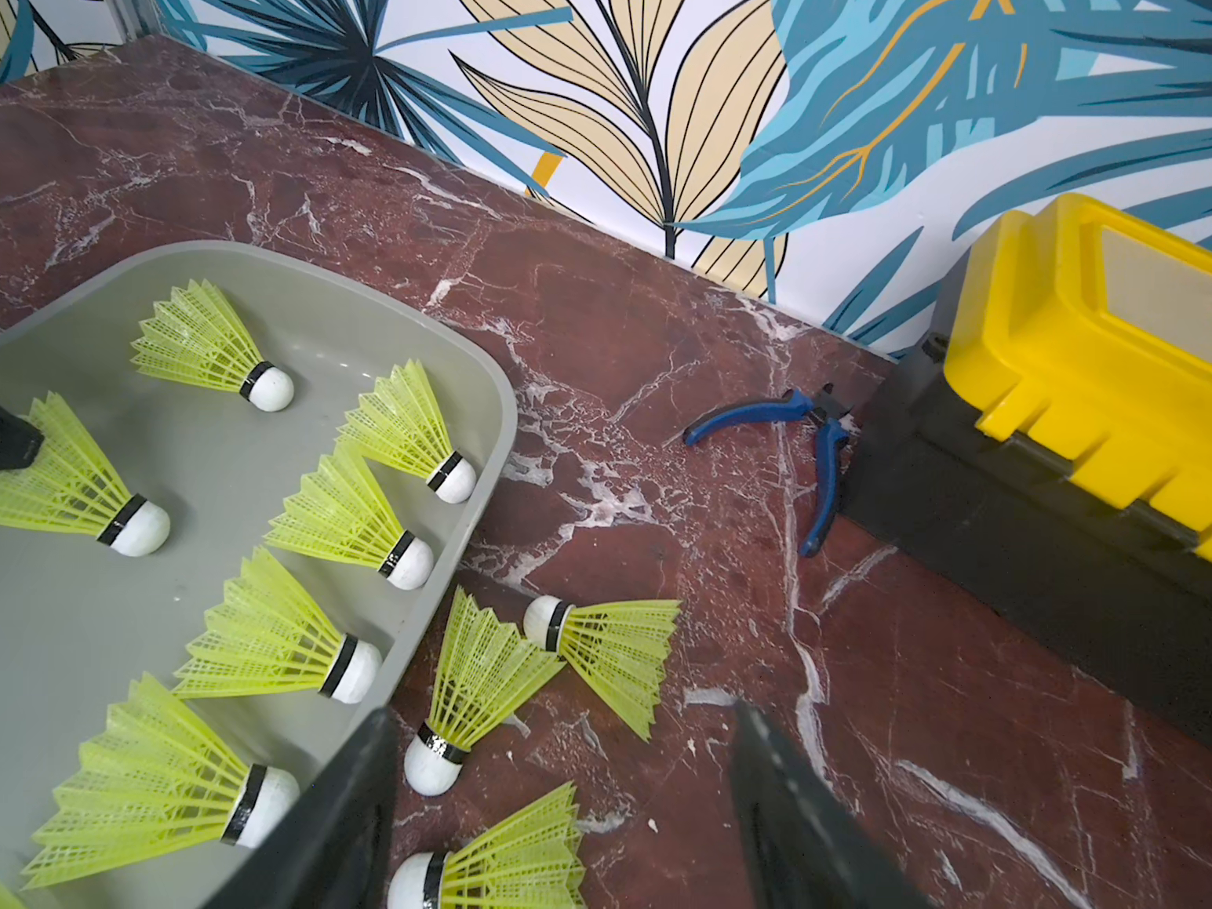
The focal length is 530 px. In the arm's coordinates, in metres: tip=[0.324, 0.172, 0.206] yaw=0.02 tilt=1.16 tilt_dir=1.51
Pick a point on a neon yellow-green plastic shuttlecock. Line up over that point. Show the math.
Neon yellow-green plastic shuttlecock: at (274, 645)
Spot straight below the gripper: (491, 827)
Gap right in the picture ~ -0.100 m
Gap up in the picture ~ 0.057 m
Picture right, in the arm's axes = (cos(yaw), sin(yaw)) = (cos(0.02), sin(0.02)) = (1.000, 0.020)
Picture up, in the arm's axes = (-sin(yaw), cos(yaw)) = (-0.020, 1.000)
Move = gap right * picture right + gap up * picture up = -0.100 * (1.000, 0.020) + 0.057 * (-0.020, 1.000) = (-0.101, 0.055) m
New position = tip + move = (0.324, 0.172) + (-0.101, 0.055) = (0.223, 0.227) m
Length of the move = sqrt((-0.101)**2 + 0.055**2) = 0.115 m
Lined up before the move (within 0.02 m)? 0.115 >= 0.02, so no
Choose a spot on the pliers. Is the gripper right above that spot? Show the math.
Pliers: at (797, 407)
Spot straight below the gripper: (491, 827)
Gap right in the picture ~ 0.209 m
Gap up in the picture ~ 0.249 m
Picture right, in the arm's axes = (cos(yaw), sin(yaw)) = (cos(0.02), sin(0.02)) = (1.000, 0.020)
Picture up, in the arm's axes = (-sin(yaw), cos(yaw)) = (-0.020, 1.000)
Move = gap right * picture right + gap up * picture up = 0.209 * (1.000, 0.020) + 0.249 * (-0.020, 1.000) = (0.204, 0.253) m
New position = tip + move = (0.324, 0.172) + (0.204, 0.253) = (0.528, 0.425) m
Length of the move = sqrt(0.204**2 + 0.253**2) = 0.325 m
Lined up (within 0.02 m)? 0.325 >= 0.02, so no
